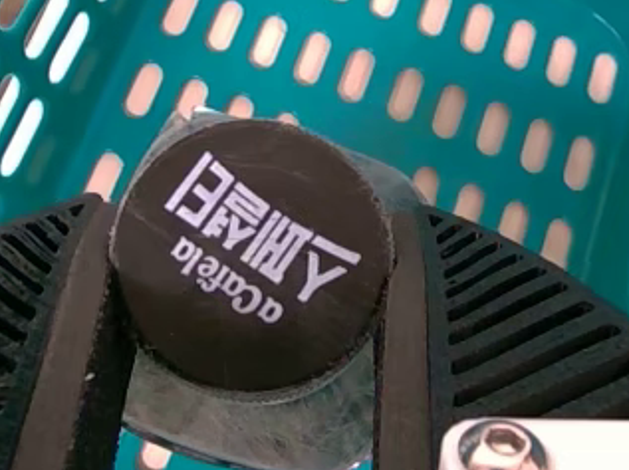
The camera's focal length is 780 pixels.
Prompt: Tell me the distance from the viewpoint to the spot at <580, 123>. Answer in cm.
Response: Roughly 29.8 centimeters

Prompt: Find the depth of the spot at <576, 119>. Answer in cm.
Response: Roughly 29.8 centimeters

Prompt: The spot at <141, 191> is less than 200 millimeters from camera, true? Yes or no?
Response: Yes

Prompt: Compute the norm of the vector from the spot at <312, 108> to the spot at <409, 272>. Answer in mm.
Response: Roughly 189 millimeters

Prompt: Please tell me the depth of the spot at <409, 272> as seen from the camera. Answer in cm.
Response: Roughly 10.8 centimeters

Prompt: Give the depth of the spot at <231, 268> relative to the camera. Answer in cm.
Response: Roughly 10.7 centimeters

